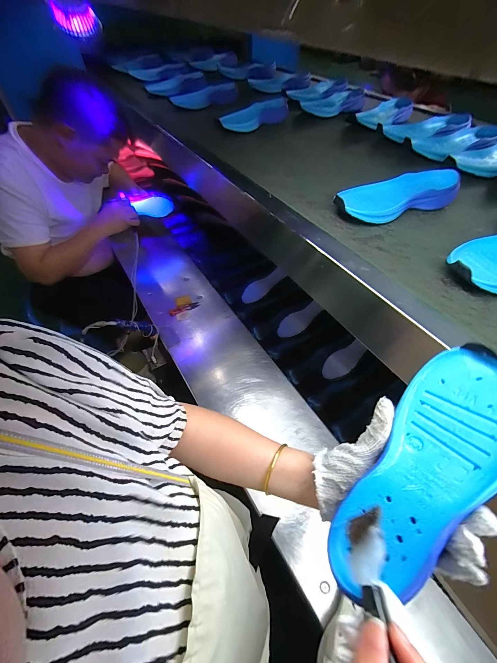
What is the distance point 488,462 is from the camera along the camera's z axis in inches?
9.00

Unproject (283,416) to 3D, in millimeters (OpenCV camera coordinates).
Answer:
(88, 215, 693)

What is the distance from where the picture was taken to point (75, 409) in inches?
7.66

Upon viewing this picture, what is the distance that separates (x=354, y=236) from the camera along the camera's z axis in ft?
1.479

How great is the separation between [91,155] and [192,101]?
15.72 inches

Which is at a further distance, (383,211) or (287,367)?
(287,367)

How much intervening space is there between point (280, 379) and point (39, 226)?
873 mm

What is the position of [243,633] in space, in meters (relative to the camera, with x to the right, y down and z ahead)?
(-0.004, 0.259, 0.237)

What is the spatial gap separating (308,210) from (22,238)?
858 mm

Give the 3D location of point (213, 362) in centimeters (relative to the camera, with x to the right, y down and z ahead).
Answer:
(-10.3, 8.9, 80.4)

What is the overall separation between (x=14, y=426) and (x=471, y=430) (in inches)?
13.65

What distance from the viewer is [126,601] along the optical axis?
16.6 cm

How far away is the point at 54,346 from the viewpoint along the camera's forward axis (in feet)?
0.659

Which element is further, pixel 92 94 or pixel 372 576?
pixel 92 94

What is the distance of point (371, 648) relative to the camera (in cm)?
17.8

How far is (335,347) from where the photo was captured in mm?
842

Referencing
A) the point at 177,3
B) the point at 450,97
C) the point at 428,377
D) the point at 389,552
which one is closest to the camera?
the point at 389,552

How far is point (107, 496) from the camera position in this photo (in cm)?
17.2

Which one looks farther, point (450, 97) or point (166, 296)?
point (450, 97)

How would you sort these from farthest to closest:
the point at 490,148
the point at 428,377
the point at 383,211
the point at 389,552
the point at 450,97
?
the point at 450,97, the point at 490,148, the point at 383,211, the point at 428,377, the point at 389,552

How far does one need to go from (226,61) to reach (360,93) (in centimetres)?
87.9

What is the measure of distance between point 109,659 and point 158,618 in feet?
0.117

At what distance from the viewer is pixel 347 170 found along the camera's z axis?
2.092 ft
